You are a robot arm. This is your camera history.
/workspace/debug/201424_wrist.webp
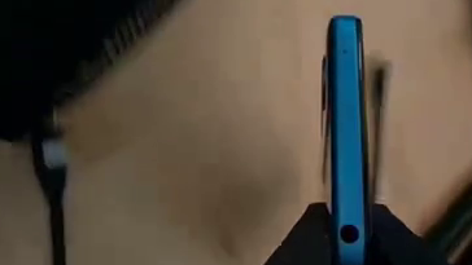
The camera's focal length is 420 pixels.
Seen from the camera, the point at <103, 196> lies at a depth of 0.218 metres.
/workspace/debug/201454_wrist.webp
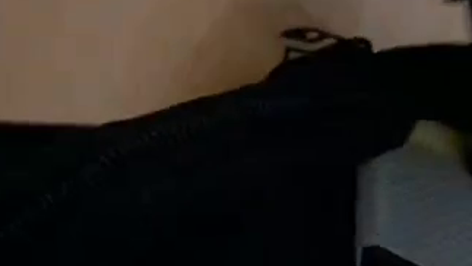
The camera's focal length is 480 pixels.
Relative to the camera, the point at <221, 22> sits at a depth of 0.188 metres.
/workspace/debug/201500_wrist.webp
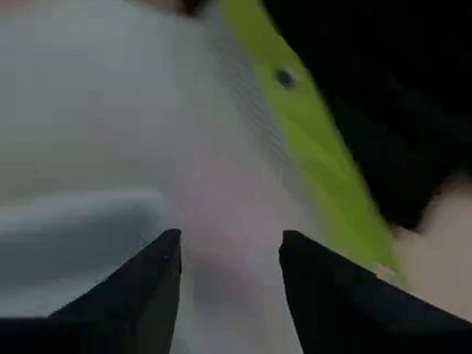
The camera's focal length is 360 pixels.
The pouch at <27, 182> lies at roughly 0.181 metres from the camera.
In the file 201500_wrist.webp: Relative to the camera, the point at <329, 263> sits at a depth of 0.083 metres.
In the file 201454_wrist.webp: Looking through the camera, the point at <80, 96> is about 0.154 metres away.
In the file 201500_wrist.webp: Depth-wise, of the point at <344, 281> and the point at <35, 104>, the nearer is the point at <344, 281>.
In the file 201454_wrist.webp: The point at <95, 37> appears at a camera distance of 0.165 metres.
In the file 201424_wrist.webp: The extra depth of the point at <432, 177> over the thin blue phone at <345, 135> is 0.260 metres.
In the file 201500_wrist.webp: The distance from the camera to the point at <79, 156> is 0.194 metres.
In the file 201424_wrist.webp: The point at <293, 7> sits 0.266 metres from the camera.
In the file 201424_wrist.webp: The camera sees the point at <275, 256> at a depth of 0.075 metres.
